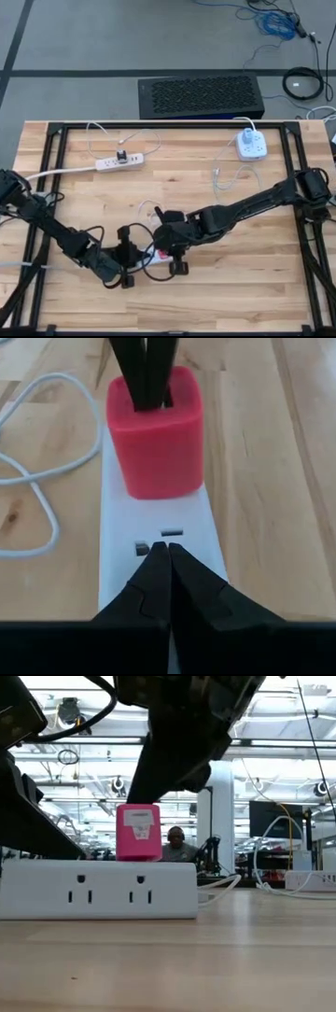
Depth estimate for the white power strip @ (156,515), please. [centimetres] Roughly is fine.
I'd say 12 centimeters.
What depth would a depth sensor at the camera report for the spot at (277,495) (centimetres)? Roughly is fine.
17 centimeters.
Tell me how far it is between the spot at (24,449) and the spot at (277,495). [centimetres] Roughly is fine.
~15 centimeters
Give me the direct distance from the white power strip @ (156,515) to the spot at (286,569). [centimetres] Roughly is fine.
My estimate is 7 centimeters.
What is the depth value of the spot at (38,583) (centimetres)? Roughly is fine.
It's about 13 centimeters away.
What distance is the spot at (24,449) from the camera at (centimetres)? Roughly is fine.
Depth: 18 centimeters.
Depth reading at the spot at (209,577) (centimetres)? Roughly is fine.
I'd say 8 centimeters.
how much deeper in the frame is the spot at (10,449) than the spot at (286,569)
[centimetres] Roughly is fine.
Roughly 4 centimeters.
